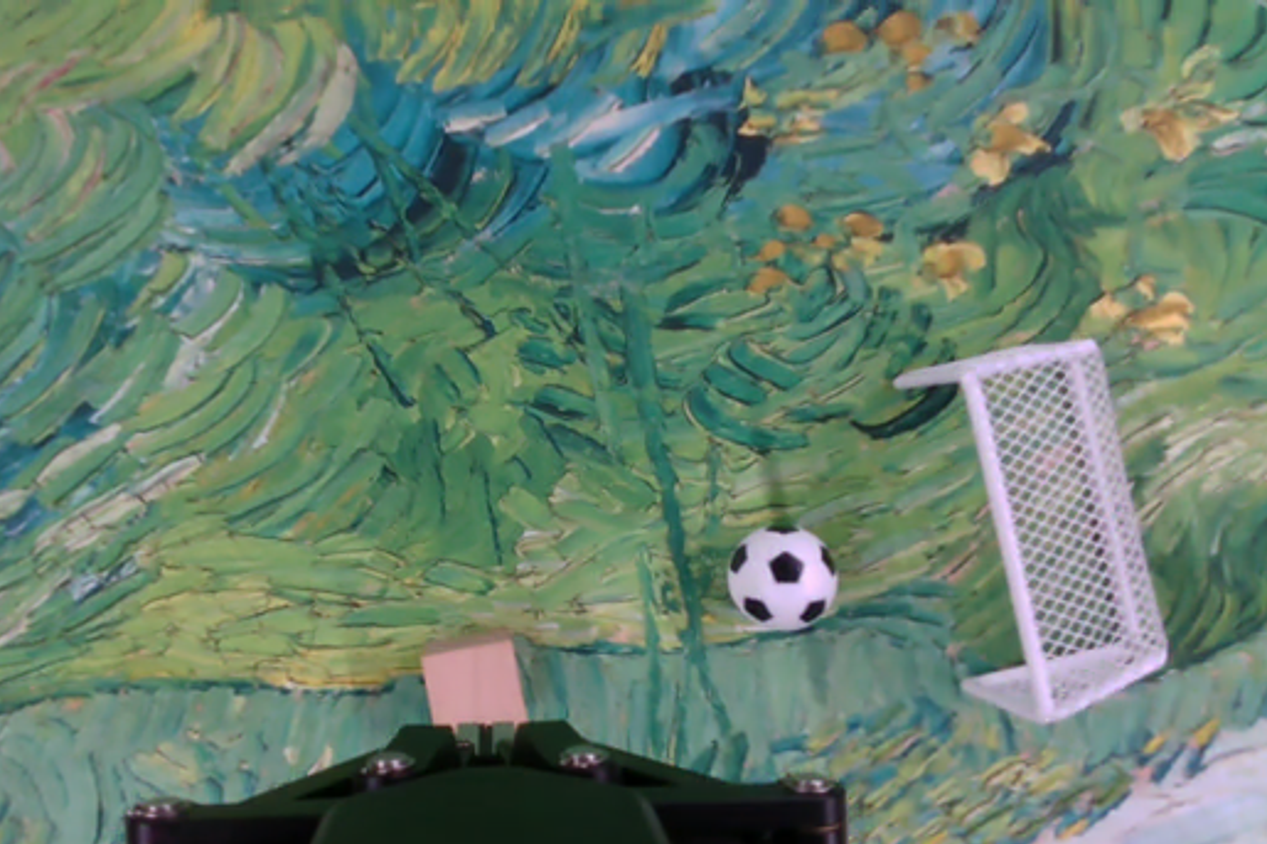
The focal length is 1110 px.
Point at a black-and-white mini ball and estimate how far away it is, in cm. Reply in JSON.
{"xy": [783, 581], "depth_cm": 36.2}
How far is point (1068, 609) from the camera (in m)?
0.396
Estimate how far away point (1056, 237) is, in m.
0.401
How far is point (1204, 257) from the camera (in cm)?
40.1
